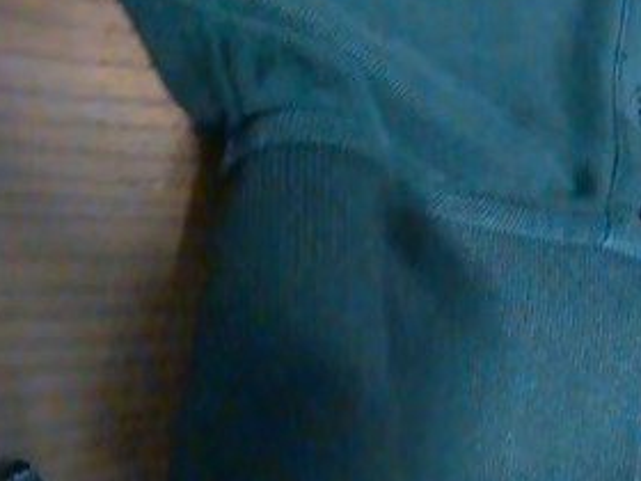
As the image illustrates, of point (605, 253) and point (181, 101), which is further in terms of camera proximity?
point (605, 253)

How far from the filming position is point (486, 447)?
13.7cm

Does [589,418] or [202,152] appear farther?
[589,418]

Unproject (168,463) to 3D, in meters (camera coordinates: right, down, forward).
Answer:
(-0.022, 0.033, 0.112)

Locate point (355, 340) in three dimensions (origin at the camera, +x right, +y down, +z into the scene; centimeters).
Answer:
(0.6, 1.6, 11.9)

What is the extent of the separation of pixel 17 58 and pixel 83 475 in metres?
0.061

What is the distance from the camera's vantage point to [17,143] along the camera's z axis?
111 mm

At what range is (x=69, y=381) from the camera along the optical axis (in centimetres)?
10.9

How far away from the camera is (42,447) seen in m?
0.106

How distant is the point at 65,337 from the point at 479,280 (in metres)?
0.073

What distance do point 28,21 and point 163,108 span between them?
23 millimetres

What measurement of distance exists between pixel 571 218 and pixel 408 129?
4.1 centimetres

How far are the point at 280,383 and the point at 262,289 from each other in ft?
0.047

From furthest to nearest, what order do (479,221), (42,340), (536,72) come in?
(536,72), (479,221), (42,340)

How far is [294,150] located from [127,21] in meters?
0.034

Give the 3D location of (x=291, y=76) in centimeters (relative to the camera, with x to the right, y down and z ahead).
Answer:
(-0.5, -2.8, 12.8)

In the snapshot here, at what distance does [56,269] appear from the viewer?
0.111 meters

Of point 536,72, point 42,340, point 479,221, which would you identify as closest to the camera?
point 42,340

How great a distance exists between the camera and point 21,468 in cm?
9.6

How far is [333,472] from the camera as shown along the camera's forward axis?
0.112 metres

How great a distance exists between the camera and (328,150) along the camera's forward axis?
126mm

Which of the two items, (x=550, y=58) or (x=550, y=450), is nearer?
(x=550, y=450)

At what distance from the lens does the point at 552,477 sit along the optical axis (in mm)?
143
